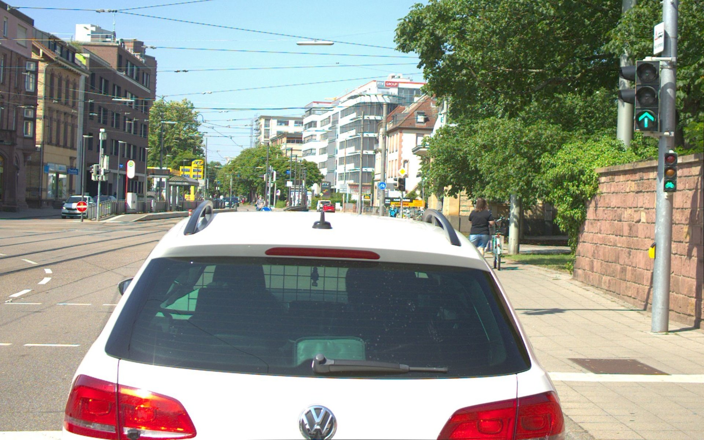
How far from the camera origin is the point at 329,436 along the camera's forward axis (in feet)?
11.7

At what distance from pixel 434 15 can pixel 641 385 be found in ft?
60.6

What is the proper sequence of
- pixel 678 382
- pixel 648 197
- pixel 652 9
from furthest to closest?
pixel 652 9, pixel 648 197, pixel 678 382

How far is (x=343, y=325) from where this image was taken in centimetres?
391

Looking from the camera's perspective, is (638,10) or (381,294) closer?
(381,294)

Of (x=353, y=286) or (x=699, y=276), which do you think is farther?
(x=699, y=276)

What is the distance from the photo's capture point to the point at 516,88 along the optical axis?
3155 centimetres

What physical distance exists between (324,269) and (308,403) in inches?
19.7

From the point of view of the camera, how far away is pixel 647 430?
802 centimetres

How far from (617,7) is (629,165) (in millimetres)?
5527

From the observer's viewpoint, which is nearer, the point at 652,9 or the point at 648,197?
the point at 648,197

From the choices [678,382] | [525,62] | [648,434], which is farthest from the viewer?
[525,62]

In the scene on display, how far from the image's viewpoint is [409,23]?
27775mm

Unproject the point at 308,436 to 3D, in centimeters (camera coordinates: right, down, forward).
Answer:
(-12, 62, 354)

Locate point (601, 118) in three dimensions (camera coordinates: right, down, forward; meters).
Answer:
(7.91, -3.04, 39.51)

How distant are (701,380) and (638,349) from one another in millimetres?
2503

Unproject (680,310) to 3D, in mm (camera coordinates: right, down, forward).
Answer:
(4357, 1236, 16549)

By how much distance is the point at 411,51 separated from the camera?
2785 cm

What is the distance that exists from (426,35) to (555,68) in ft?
15.2

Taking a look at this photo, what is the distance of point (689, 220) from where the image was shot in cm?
1630

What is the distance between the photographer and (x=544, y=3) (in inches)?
933

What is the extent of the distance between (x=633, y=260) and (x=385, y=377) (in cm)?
1617

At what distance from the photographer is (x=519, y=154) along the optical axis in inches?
1577
